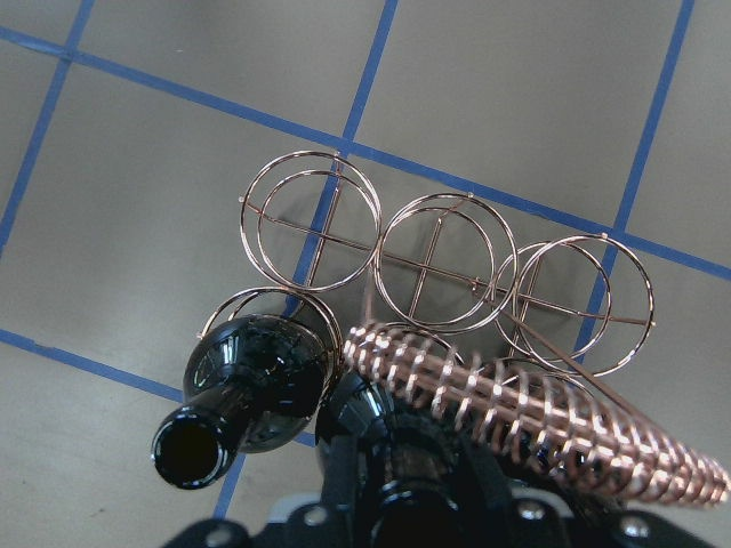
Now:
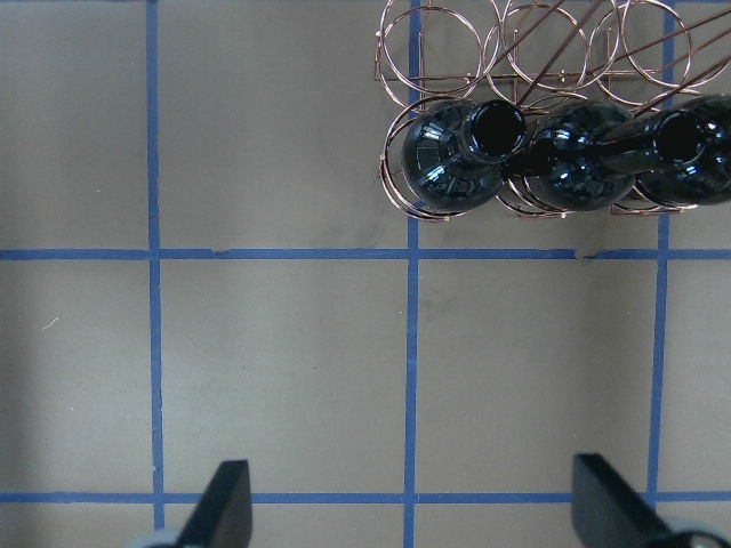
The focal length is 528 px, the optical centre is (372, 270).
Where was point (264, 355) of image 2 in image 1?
[50, 477]
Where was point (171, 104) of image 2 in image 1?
[48, 173]
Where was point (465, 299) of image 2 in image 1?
[292, 490]
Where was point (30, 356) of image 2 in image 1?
out of view
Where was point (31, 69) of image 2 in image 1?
out of view
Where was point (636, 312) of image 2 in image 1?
out of view
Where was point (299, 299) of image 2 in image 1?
[110, 428]
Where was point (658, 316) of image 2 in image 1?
out of view
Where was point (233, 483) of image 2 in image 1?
on the gripper
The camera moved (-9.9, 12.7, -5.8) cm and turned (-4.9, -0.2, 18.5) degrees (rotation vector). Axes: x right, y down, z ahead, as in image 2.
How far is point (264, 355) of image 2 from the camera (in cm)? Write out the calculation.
Same point in image 1: (50, 477)
Lens distortion: small
With the camera's turn undone = (50, 477) rotated by (4.9, 0.2, -18.5) degrees = (136, 513)
Shift in y = 513 - 355 = 158 px
Pixels from centre = 513 - 270 = 243 px
Depth = (focal length * move down - pixels from centre * move ahead) / shift = (528 * 12.7 - 243 * (-5.8)) / 158 = (6705.6 - (-1409.4)) / 158 = 8115 / 158 = 51.4 cm
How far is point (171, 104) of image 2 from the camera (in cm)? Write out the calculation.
Same point in image 1: (48, 173)
Lens distortion: small
With the camera's turn undone = (48, 173) rotated by (4.9, 0.2, -18.5) degrees = (26, 236)
Shift in x = 26 - 171 = -145 px
Pixels from centre = 26 - 372 = -346 px
Depth = (focal length * move right - pixels from centre * move ahead) / shift = (528 * (-9.9) - (-346) * (-5.8)) / (-145) = (-5227.2 - 2006.8) / (-145) = -7234 / (-145) = 49.9 cm
